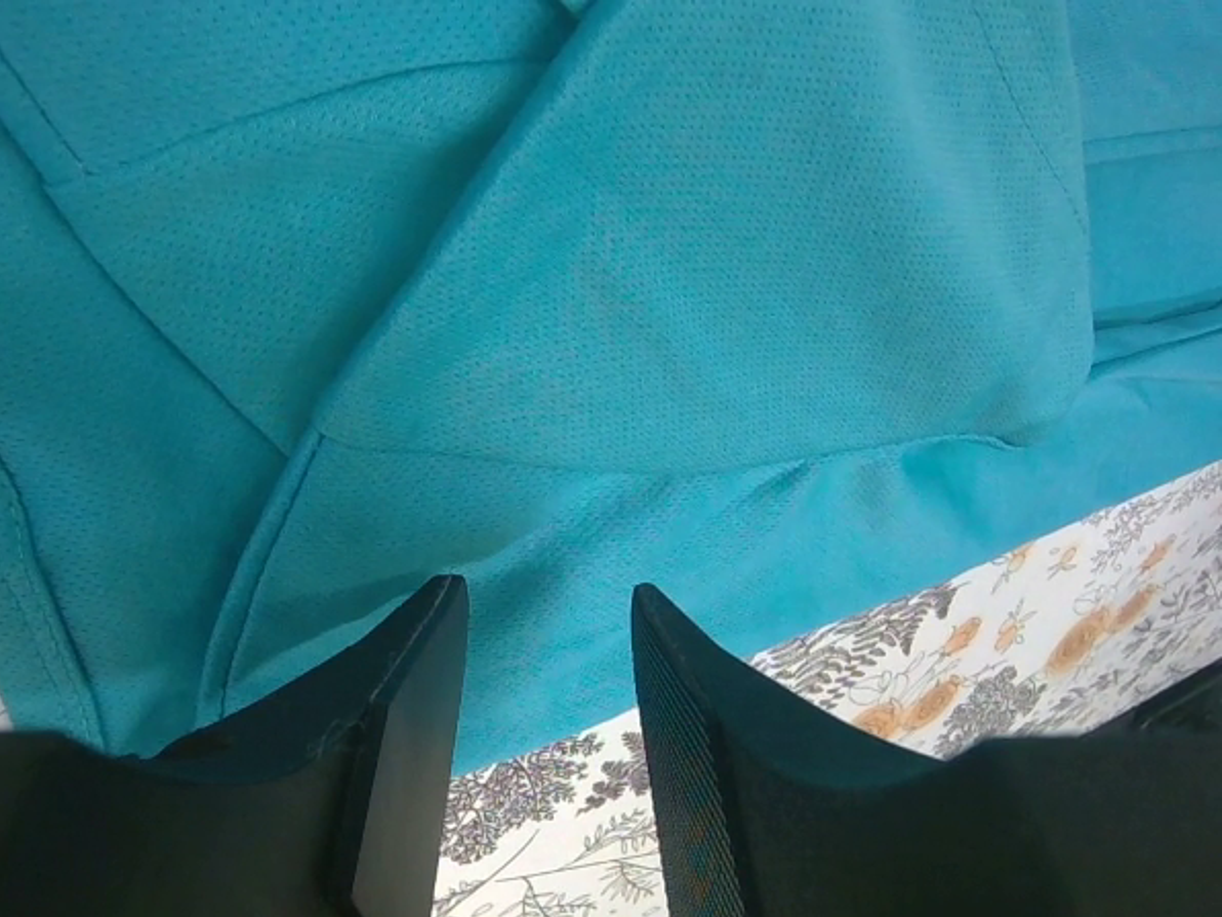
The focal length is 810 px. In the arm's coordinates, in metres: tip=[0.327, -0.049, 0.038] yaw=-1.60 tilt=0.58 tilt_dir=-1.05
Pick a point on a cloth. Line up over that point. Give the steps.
Cloth: pixel (316, 306)
Going straight down, the gripper lands at: (509, 557)
Offset right in the image ≈ -0.029 m
Offset up in the image ≈ 0.055 m
Image right, in the arm's axes = (cos(yaw), sin(yaw)) = (cos(-1.60), sin(-1.60)) = (-0.029, -1.000)
Image up, in the arm's axes = (-sin(yaw), cos(yaw)) = (1.000, -0.029)
Move = offset right · image right + offset up · image up = -0.029 · (-0.029, -1.000) + 0.055 · (1.000, -0.029) = (0.056, 0.027) m
New position = tip + move = (0.327, -0.049) + (0.056, 0.027) = (0.383, -0.022) m
Length of the move = √(0.056² + 0.027²) = 0.062 m
Lined up already (within 0.02 m)? 0.062 ≥ 0.02, so no
